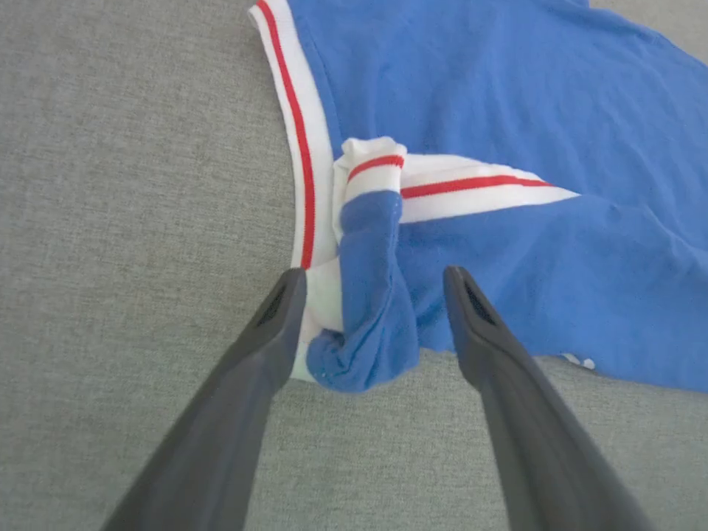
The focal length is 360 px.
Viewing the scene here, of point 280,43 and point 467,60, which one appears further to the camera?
point 467,60

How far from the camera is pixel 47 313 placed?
13.6 cm

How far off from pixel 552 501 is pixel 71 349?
0.528 feet

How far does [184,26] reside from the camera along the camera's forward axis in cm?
16.3

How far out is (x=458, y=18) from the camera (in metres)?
0.200

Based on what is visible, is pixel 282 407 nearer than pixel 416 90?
Yes

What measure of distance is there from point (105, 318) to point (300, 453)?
3.77 inches

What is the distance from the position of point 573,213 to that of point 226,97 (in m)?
0.169

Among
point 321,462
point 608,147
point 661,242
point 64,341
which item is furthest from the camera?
point 608,147

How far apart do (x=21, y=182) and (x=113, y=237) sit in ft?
0.137

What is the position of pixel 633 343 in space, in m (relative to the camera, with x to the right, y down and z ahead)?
(0.155, 0.043, 0.193)

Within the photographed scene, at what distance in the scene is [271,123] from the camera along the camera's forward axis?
0.539 ft

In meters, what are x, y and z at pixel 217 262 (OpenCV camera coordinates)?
(-0.057, -0.002, 0.152)

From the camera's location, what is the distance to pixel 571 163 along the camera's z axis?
200 millimetres

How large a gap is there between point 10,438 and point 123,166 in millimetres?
111

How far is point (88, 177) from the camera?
0.144 metres

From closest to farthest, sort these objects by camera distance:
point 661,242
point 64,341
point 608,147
1. point 64,341
2. point 661,242
3. point 608,147

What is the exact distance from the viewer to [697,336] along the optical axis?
20.5 cm

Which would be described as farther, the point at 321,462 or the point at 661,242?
the point at 661,242

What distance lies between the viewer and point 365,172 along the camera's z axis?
0.140m

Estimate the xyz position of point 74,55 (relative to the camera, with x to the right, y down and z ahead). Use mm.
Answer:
(-122, -91, 150)

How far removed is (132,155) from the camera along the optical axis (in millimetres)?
149
